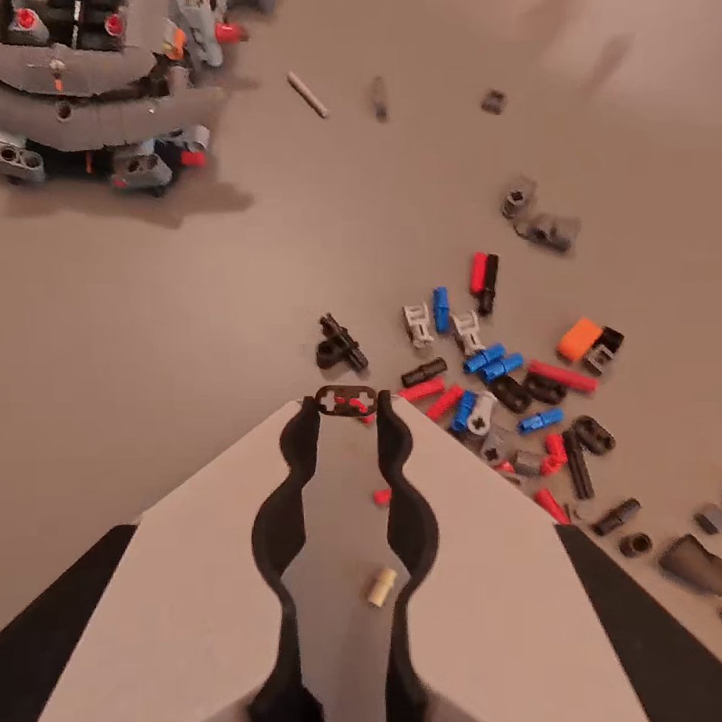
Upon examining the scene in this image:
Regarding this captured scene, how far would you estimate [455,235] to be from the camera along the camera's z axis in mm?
249

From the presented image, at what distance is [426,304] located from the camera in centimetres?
23.7

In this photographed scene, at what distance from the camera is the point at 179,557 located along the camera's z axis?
0.083m

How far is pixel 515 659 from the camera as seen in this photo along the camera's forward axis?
0.069 metres

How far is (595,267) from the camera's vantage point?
0.798ft

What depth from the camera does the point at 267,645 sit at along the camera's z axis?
7.0 centimetres
